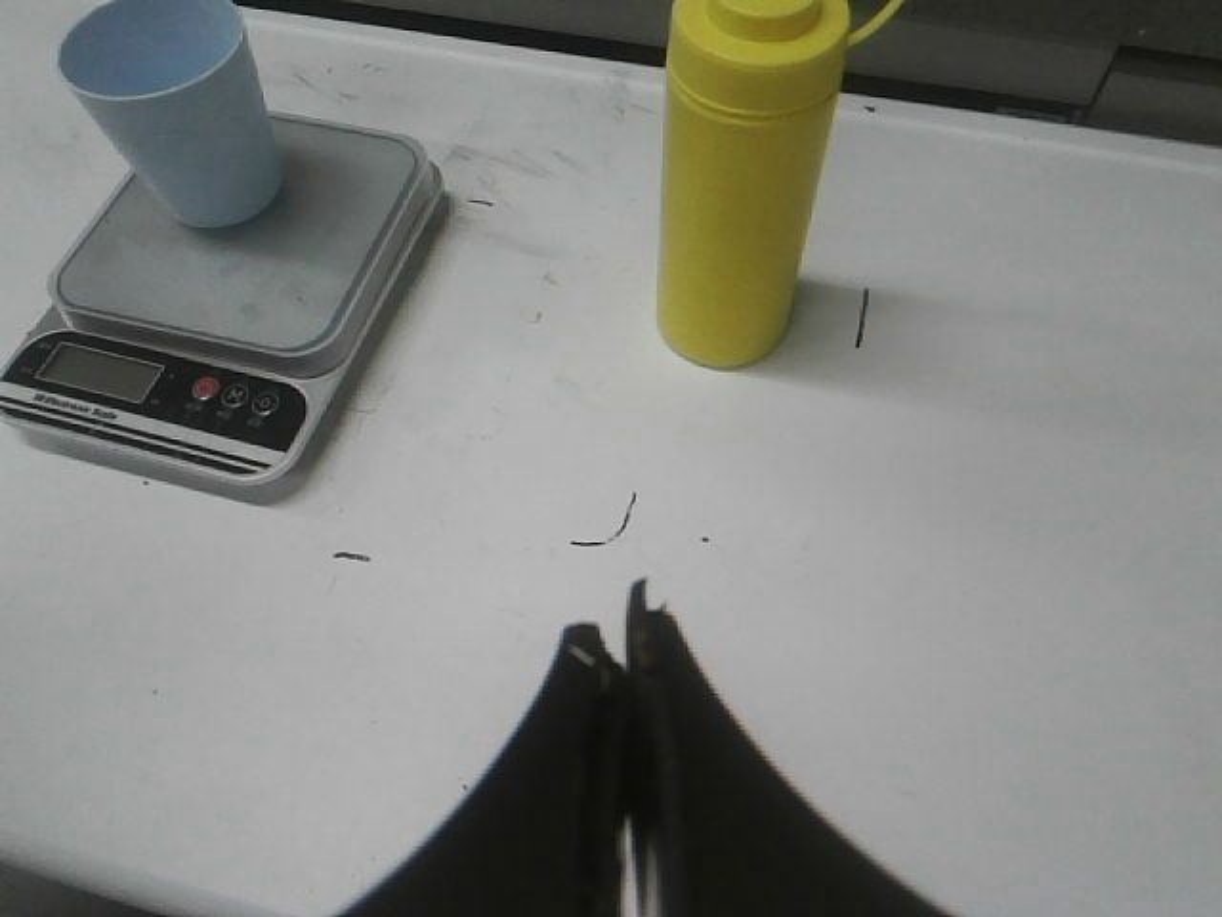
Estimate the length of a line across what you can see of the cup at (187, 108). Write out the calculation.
Actual size ≈ 6.4 cm
Opposite edges: (105, 131), (259, 88)
Size in pixels = sqrt((259 - 105)^2 + (131 - 88)^2) = 160 px
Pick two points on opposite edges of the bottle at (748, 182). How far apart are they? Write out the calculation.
Actual size ≈ 5.9 cm
Opposite edges: (662, 179), (815, 185)
Size in pixels = sqrt((815 - 662)^2 + (185 - 179)^2) = 153 px
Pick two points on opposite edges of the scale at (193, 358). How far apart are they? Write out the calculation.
Actual size ≈ 19.6 cm
Opposite edges: (126, 468), (318, 123)
Size in pixels = sqrt((318 - 126)^2 + (468 - 123)^2) = 395 px
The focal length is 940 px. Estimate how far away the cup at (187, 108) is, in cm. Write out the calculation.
Depth = focal length * actual size / size in pixels = 940 * 6.4 / 160 = 37.6 cm
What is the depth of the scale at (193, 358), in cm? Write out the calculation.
Depth = focal length * actual size / size in pixels = 940 * 19.6 / 395 = 46.6 cm
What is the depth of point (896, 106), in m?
0.54
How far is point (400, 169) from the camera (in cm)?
46.6
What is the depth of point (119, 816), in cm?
33.9
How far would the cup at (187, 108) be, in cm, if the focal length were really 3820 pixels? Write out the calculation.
Depth = focal length * actual size / size in pixels = 3820 * 6.4 / 160 = 152.8 cm
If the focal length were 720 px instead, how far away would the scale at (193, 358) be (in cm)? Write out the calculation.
Depth = focal length * actual size / size in pixels = 720 * 19.6 / 395 = 35.7 cm
